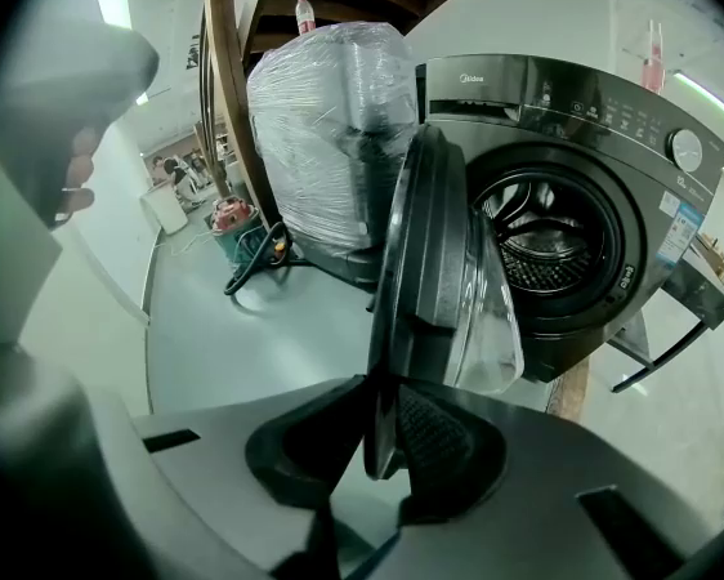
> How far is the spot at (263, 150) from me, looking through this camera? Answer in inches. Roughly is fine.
31
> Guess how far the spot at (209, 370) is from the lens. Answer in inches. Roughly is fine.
32
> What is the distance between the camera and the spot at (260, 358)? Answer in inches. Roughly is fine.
33
